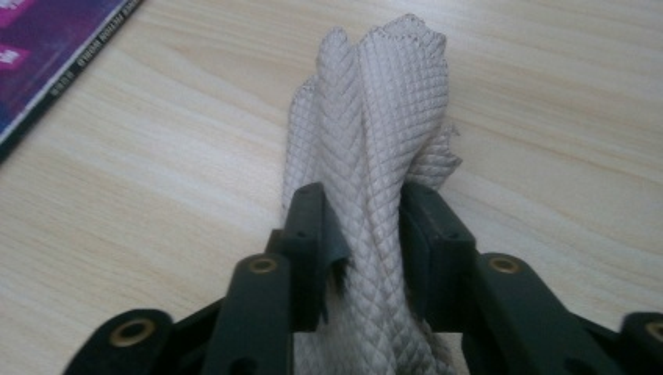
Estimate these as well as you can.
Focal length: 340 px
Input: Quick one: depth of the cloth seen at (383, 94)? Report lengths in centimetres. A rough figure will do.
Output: Approximately 10 centimetres.
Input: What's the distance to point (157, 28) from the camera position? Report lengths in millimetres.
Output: Approximately 156 millimetres.
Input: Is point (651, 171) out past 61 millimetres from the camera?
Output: Yes.
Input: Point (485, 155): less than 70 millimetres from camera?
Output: No.
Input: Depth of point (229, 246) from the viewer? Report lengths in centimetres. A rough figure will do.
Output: Approximately 12 centimetres.
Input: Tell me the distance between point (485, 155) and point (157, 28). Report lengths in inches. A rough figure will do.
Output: Approximately 6 inches.
